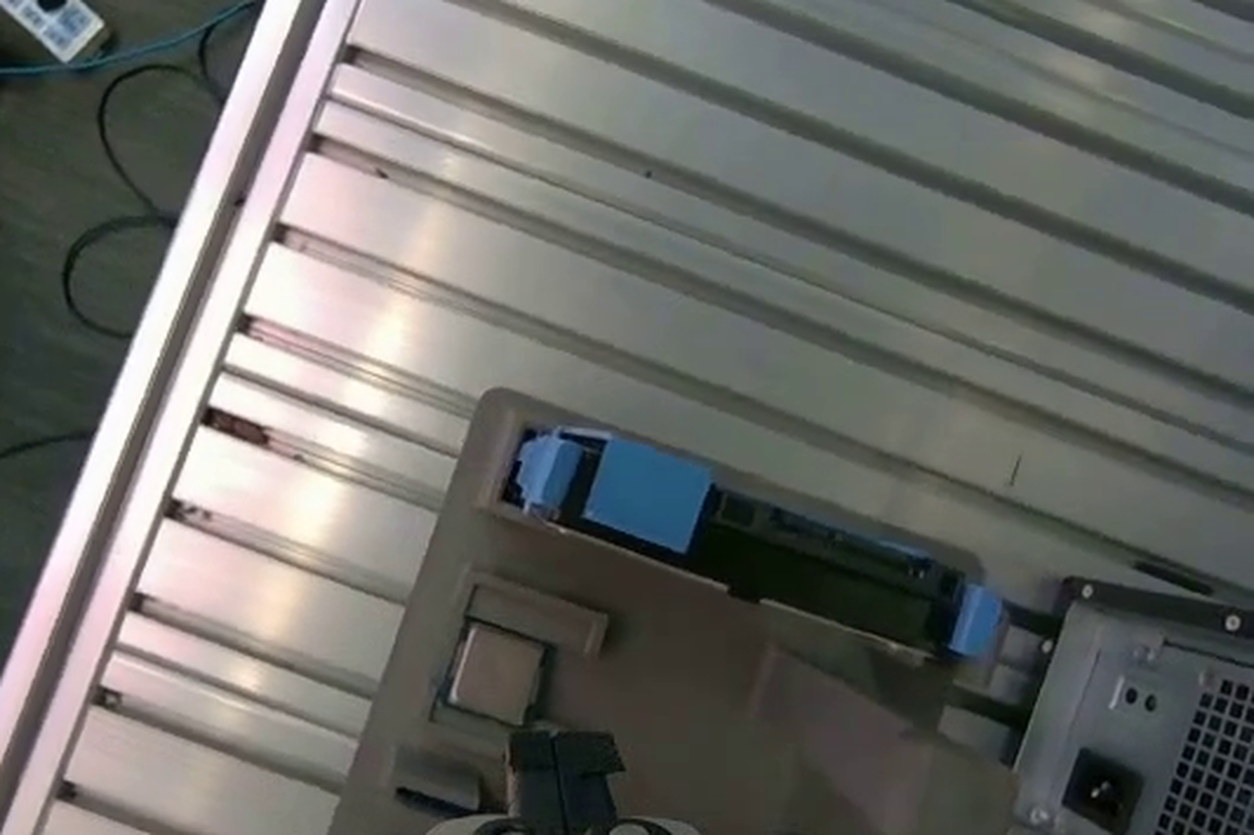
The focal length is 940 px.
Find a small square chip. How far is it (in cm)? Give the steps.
Pixel: (495, 671)
Opposite edges: (454, 661), (537, 686)
Apparent size = √((537 - 454)² + (686 - 661)²) = 87 px
Physical size ≈ 3.3 cm
Distance from the camera = focal length · physical size / apparent size = 940 · 3.3 / 87 = 35.7 cm
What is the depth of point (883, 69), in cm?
39.2
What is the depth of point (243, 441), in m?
0.38
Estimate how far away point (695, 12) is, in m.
0.39
